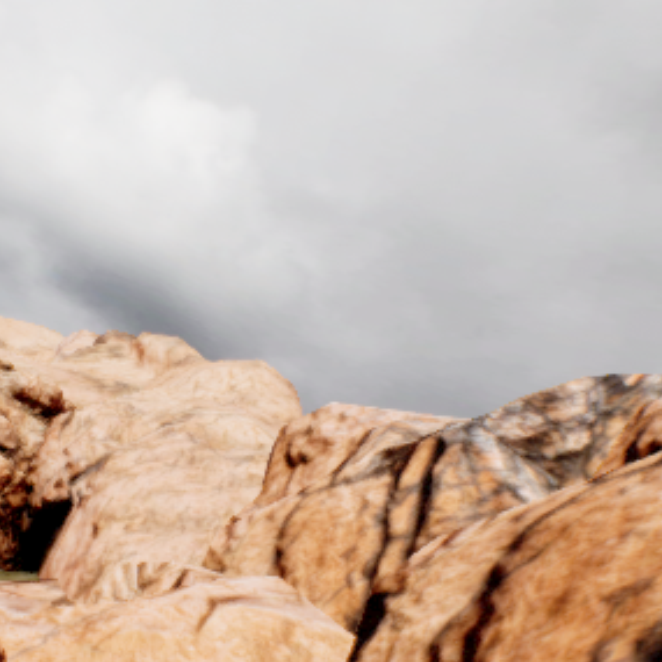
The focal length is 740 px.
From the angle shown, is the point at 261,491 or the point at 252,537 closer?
the point at 252,537

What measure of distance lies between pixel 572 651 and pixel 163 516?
21.0 metres

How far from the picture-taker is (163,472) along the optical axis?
2972 centimetres

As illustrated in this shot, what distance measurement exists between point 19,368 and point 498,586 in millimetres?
42165

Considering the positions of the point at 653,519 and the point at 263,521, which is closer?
the point at 653,519

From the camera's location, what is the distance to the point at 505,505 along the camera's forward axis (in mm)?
18430

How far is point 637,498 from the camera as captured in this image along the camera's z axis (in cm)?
1028

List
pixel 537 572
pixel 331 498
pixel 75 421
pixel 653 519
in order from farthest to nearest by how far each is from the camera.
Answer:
pixel 75 421 → pixel 331 498 → pixel 537 572 → pixel 653 519

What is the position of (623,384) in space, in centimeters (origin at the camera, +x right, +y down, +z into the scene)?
(765, 165, 2212)

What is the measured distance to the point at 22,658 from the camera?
17.2 m

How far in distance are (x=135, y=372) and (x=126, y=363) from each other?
2.28 m

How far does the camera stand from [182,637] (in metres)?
17.9

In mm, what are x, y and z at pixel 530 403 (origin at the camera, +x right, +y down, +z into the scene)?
(5448, 2238, 22682)

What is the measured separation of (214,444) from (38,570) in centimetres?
1254

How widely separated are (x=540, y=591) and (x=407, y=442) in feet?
42.4

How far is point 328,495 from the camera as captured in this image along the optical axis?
22986mm

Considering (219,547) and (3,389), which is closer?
(219,547)

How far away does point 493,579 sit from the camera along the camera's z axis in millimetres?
11053

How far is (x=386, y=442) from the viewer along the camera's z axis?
23.7m

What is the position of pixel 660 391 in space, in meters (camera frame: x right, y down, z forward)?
(8.20, 1.76, 21.14)

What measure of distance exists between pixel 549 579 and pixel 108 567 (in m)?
18.0

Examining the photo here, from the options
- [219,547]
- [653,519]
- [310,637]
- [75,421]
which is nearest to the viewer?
[653,519]

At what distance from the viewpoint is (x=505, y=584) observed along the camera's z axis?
1077cm
